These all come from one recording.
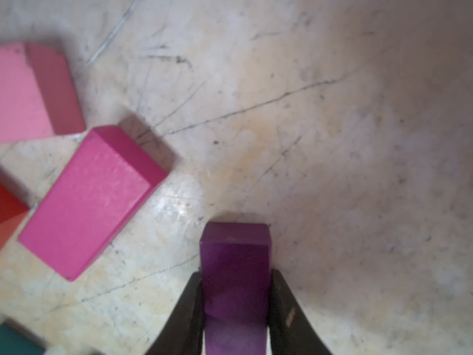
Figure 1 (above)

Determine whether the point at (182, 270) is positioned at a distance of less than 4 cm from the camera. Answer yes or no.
no
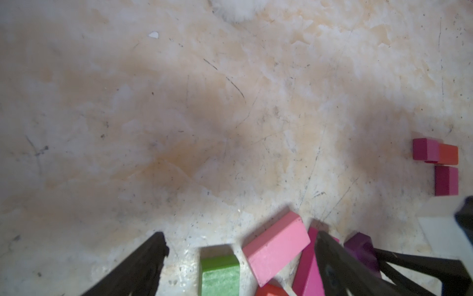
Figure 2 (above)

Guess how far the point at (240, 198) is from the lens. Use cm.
~15.2 cm
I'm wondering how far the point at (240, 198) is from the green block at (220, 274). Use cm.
~5.5 cm
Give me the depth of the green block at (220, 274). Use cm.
~12.7 cm
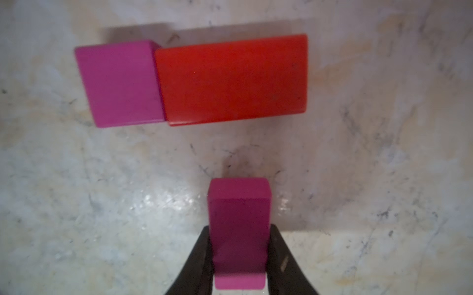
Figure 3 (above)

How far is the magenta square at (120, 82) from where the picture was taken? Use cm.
~6.9 cm
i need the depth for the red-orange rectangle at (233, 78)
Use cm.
~7.0 cm
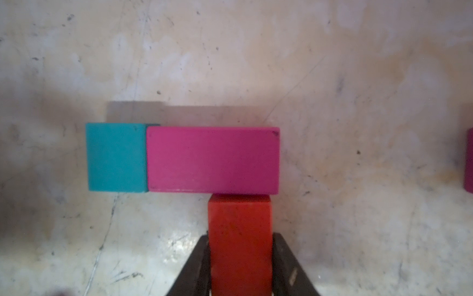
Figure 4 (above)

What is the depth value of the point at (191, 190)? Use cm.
~8.4 cm
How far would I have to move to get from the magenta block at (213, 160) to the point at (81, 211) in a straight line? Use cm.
~8.6 cm
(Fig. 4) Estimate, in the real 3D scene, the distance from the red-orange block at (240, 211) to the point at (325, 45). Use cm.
~8.4 cm
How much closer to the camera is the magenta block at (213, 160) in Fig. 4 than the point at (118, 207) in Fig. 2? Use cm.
3.8 cm
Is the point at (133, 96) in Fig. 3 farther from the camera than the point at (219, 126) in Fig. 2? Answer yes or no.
no
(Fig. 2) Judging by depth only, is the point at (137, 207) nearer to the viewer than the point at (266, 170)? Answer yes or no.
yes
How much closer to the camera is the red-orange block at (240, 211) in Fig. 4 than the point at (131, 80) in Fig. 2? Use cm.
4.4 cm
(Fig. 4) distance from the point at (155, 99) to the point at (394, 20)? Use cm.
~12.3 cm
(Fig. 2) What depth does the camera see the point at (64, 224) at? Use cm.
~10.9 cm
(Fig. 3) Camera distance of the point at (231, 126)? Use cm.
~8.9 cm
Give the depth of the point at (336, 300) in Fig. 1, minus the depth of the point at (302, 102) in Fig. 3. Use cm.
2.9 cm
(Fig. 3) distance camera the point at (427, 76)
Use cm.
~8.4 cm
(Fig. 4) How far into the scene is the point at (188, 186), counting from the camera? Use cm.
~8.4 cm
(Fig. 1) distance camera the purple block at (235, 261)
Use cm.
~8.1 cm
